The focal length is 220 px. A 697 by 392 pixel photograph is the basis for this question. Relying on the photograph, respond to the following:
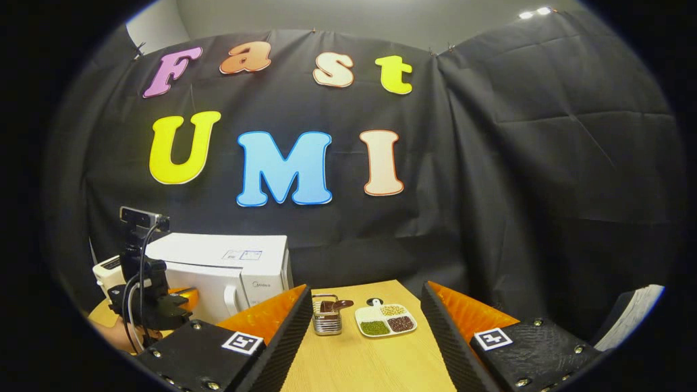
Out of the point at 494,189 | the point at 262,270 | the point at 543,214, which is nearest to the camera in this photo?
the point at 262,270

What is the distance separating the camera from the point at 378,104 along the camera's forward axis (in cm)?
83.6

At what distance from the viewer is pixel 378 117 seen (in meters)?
0.831

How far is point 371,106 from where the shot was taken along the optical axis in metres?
0.826

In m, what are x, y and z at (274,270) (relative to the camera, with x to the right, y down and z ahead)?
(-0.143, 0.160, 0.374)

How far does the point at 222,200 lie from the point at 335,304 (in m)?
0.543

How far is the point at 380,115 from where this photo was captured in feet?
2.738

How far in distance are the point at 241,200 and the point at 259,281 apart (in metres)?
0.425

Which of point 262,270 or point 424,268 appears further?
point 424,268

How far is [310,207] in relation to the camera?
29.42 inches

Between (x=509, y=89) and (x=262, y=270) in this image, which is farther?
(x=509, y=89)

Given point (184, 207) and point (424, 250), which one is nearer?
point (184, 207)

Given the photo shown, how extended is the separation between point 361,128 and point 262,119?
0.384 m

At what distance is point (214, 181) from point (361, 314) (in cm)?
67.4

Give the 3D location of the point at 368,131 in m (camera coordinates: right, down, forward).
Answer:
(0.074, -0.287, 0.814)

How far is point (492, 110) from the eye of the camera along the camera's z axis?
654 mm

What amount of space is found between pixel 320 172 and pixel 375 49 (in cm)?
78.0

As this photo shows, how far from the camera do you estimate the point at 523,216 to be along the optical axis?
0.568m

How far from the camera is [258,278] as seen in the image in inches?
13.72

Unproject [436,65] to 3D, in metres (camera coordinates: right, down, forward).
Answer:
(0.469, -0.825, 0.912)

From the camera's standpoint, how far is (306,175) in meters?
0.752

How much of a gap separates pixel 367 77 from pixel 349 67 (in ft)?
0.319

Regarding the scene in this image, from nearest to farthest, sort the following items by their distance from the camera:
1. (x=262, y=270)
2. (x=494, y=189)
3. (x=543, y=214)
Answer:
(x=262, y=270)
(x=543, y=214)
(x=494, y=189)
